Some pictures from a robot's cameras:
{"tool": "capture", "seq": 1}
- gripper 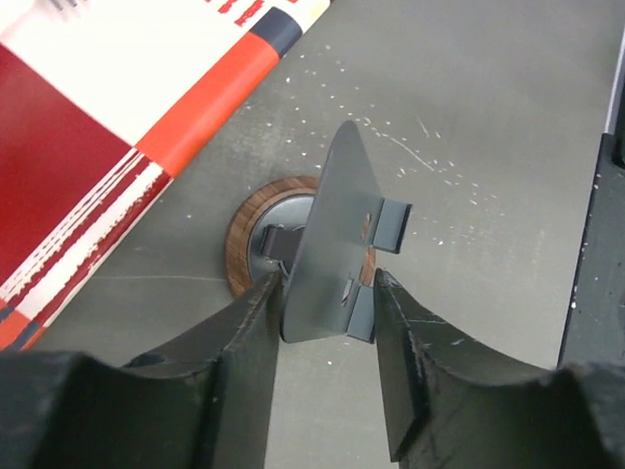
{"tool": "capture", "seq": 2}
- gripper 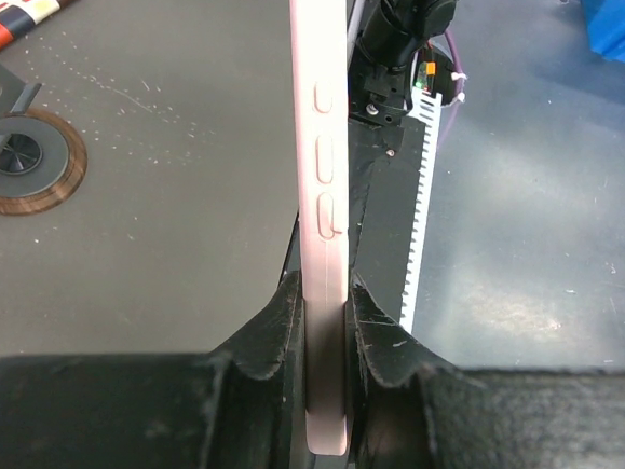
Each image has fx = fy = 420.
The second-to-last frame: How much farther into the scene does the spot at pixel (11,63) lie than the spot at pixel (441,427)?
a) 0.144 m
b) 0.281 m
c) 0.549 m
a)
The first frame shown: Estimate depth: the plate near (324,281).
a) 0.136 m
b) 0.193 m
a)
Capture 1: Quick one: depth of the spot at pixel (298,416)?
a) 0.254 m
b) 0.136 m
a)
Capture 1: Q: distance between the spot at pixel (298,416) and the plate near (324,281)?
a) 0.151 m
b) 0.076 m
a)
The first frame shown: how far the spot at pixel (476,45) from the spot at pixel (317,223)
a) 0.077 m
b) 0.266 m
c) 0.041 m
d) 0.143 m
b)
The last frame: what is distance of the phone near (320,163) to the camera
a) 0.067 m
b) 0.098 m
b)
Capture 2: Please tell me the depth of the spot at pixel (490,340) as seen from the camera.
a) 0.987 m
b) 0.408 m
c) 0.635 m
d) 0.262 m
b)
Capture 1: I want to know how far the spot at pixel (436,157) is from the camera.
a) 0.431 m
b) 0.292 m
b)
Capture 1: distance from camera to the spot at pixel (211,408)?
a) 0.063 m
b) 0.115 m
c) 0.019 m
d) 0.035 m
a)
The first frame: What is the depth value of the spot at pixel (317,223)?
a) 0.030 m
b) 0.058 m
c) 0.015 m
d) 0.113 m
d)
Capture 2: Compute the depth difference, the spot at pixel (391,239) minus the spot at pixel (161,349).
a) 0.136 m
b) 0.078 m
b)
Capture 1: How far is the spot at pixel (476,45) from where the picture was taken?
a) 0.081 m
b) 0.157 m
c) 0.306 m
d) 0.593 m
c)
